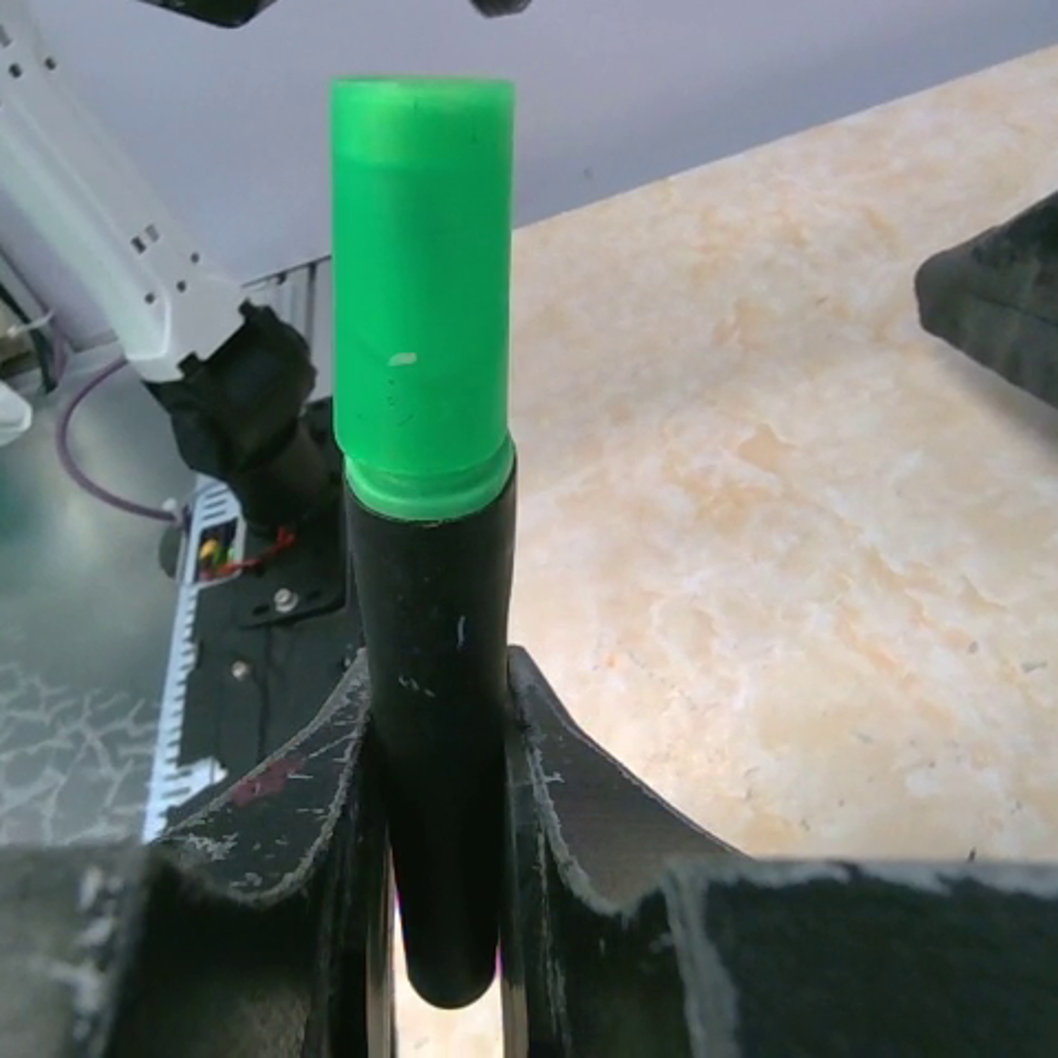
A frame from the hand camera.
Next: overall length of the green cap.
(a) 0.035 metres (b) 0.066 metres (c) 0.126 metres

(a) 0.035 metres

To pick up the green cap, how wide is it across? [m]

0.014 metres

